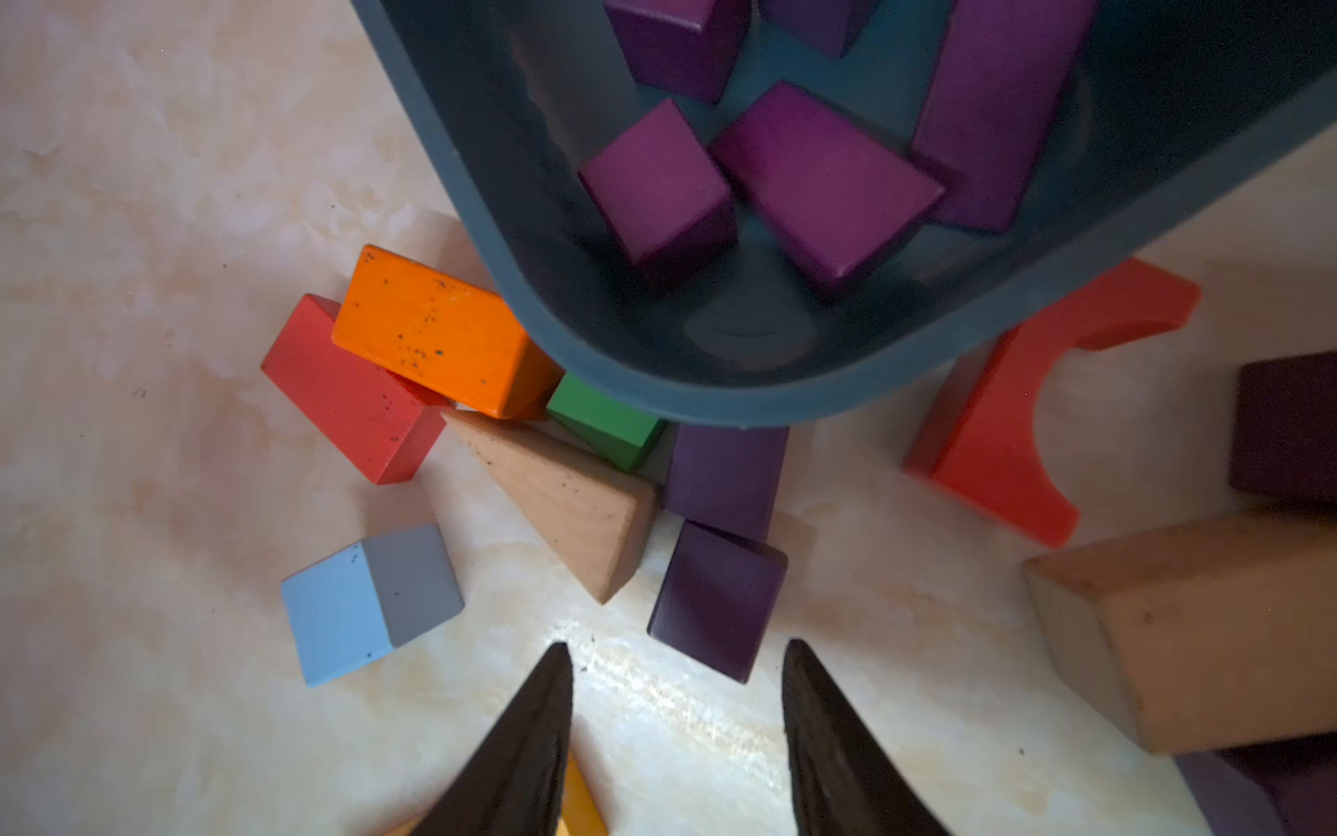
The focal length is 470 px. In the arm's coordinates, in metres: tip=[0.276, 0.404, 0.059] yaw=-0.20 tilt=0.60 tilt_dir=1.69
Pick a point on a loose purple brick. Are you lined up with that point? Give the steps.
Loose purple brick: at (716, 601)
Spot straight below the gripper: (696, 623)
Error right in the image ≈ 0.005 m
Error up in the image ≈ 0.005 m
Image right, in the arm's axes = (cos(yaw), sin(yaw)) = (cos(-0.20), sin(-0.20)) = (0.980, -0.199)
Image up, in the arm's axes = (-sin(yaw), cos(yaw)) = (0.199, 0.980)
Move = error right * image right + error up * image up = 0.005 * (0.980, -0.199) + 0.005 * (0.199, 0.980) = (0.006, 0.004) m
New position = tip + move = (0.276, 0.404) + (0.006, 0.004) = (0.282, 0.408) m
Length of the move = sqrt(0.006^2 + 0.004^2) = 0.007 m
Lined up (within 0.02 m)? 0.007 < 0.02, so yes
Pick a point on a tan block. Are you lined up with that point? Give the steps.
Tan block: at (1193, 622)
Spot straight below the gripper: (696, 623)
Error right in the image ≈ 0.099 m
Error up in the image ≈ 0.012 m
Image right, in the arm's axes = (cos(yaw), sin(yaw)) = (cos(-0.20), sin(-0.20)) = (0.980, -0.199)
Image up, in the arm's axes = (-sin(yaw), cos(yaw)) = (0.199, 0.980)
Move = error right * image right + error up * image up = 0.099 * (0.980, -0.199) + 0.012 * (0.199, 0.980) = (0.099, -0.008) m
New position = tip + move = (0.276, 0.404) + (0.099, -0.008) = (0.375, 0.396) m
Length of the move = sqrt(0.099^2 + (-0.008)^2) = 0.099 m
Lined up (within 0.02 m)? 0.099 >= 0.02, so no
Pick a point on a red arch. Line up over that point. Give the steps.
Red arch: at (1014, 406)
Spot straight below the gripper: (696, 623)
Error right in the image ≈ 0.070 m
Error up in the image ≈ 0.051 m
Image right, in the arm's axes = (cos(yaw), sin(yaw)) = (cos(-0.20), sin(-0.20)) = (0.980, -0.199)
Image up, in the arm's axes = (-sin(yaw), cos(yaw)) = (0.199, 0.980)
Move = error right * image right + error up * image up = 0.070 * (0.980, -0.199) + 0.051 * (0.199, 0.980) = (0.079, 0.036) m
New position = tip + move = (0.276, 0.404) + (0.079, 0.036) = (0.355, 0.440) m
Length of the move = sqrt(0.079^2 + 0.036^2) = 0.087 m
Already lined up (within 0.02 m)? 0.087 >= 0.02, so no
